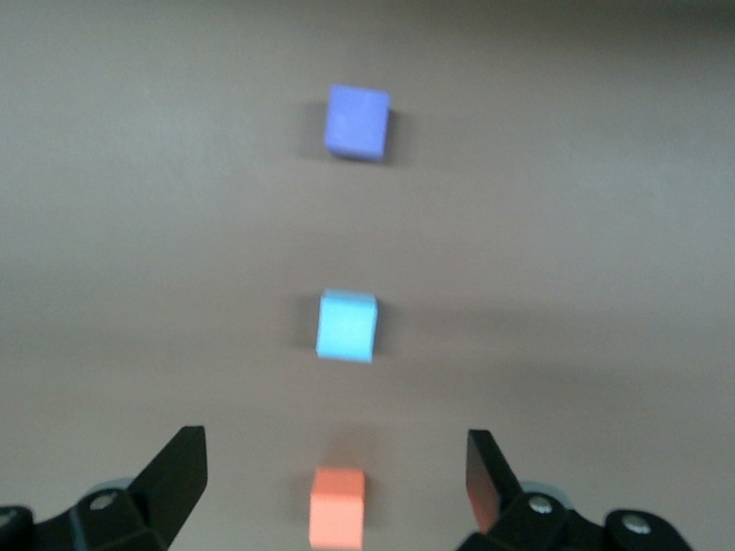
Operator: Side of the orange block at pixel (338, 490) with respect to the end effector: left or right? Use a full sentence.
Robot: Relative to the end effector, the orange block at pixel (338, 490) falls on the left.
Operator: Give me the range from the camera to the orange block at pixel (338, 490). Use a full sentence.
Robot: The orange block at pixel (338, 490) sits 0.532 meters from the camera.
Operator: What's the depth of the blue block at pixel (356, 131) in this frame? Use a full sentence.
Robot: Along the camera's viewing axis, the blue block at pixel (356, 131) is 0.453 meters out.
Operator: hand lined up w/ the sky-blue block at pixel (348, 315) to within 0.05 meters?
Robot: Yes.
Operator: In the picture from the camera on the wrist, what's the up/down difference between the blue block at pixel (356, 131) and the gripper's direction line? Use a full sentence.
Robot: The up/down offset of the blue block at pixel (356, 131) from the tool axis, in the gripper's frame, is 0.174 meters up.
Operator: What is the depth gap between the gripper fingertips and the sky-blue block at pixel (348, 315), along the approach direction only? Use a full sentence.
Robot: Only counting the approach direction, the sky-blue block at pixel (348, 315) is forward of the fingertip plane by 0.320 meters.
